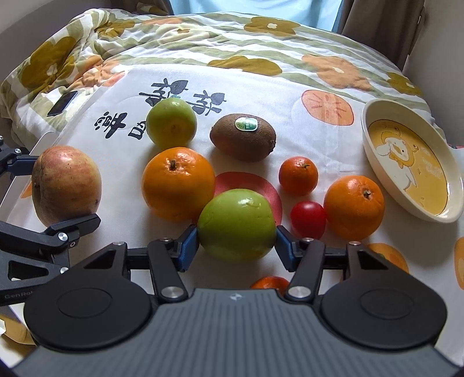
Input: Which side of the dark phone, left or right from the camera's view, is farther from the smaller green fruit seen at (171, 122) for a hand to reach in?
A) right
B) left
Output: B
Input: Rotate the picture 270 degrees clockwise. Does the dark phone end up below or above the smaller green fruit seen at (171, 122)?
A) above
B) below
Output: B
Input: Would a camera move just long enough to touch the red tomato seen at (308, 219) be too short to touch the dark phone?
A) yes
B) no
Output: A
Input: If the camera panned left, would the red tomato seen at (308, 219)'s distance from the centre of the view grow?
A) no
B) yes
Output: B
